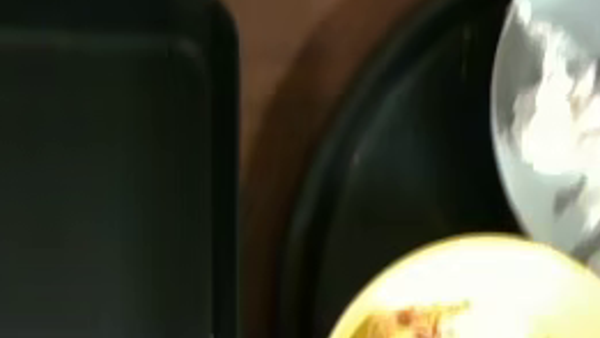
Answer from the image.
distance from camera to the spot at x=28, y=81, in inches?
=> 11.5
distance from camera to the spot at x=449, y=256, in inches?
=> 9.8
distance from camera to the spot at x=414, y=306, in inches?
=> 10.9
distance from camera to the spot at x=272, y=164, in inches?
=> 11.7
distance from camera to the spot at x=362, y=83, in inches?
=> 11.3
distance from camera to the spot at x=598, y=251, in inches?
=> 11.4
